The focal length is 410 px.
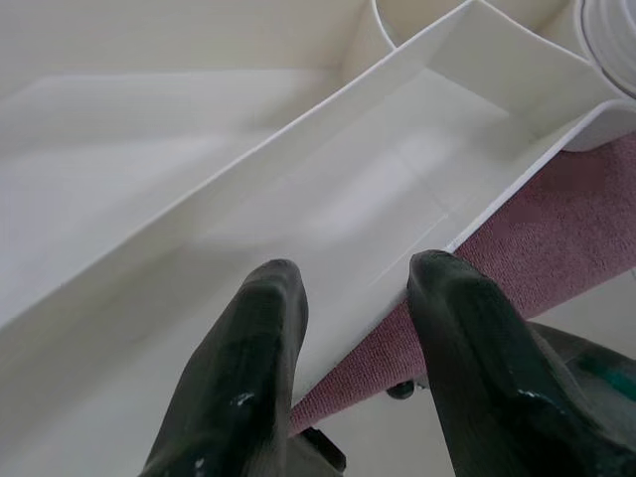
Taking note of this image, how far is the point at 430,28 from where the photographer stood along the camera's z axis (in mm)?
173

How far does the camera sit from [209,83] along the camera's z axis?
18.5 centimetres

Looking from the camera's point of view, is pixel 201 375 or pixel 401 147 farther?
pixel 401 147

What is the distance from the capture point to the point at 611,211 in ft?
0.680

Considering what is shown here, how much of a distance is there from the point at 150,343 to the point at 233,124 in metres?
0.097

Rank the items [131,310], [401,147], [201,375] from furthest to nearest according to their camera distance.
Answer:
1. [401,147]
2. [131,310]
3. [201,375]

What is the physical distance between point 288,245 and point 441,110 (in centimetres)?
10.9

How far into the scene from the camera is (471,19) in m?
0.184

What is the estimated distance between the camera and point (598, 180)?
0.707 ft

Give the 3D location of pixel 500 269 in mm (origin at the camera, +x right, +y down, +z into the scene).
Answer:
(82, 15, 186)

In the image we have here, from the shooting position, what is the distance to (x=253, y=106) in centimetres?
18.6

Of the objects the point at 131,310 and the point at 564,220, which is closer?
the point at 131,310

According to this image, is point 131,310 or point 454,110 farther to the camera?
point 454,110

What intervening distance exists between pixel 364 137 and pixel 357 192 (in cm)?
2.9

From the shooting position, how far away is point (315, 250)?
0.558 ft

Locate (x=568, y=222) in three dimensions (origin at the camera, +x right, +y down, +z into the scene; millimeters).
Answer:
(124, -7, 202)

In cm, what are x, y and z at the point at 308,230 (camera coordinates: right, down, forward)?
(-0.6, -0.3, 17.2)

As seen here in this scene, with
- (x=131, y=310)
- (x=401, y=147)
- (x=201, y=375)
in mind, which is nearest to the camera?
(x=201, y=375)

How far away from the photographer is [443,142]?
20.3cm

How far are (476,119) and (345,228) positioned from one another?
0.095 meters

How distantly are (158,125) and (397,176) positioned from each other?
11.0 centimetres

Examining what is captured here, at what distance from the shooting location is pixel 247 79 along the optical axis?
0.191 metres

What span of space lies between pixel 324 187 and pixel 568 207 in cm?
12.9
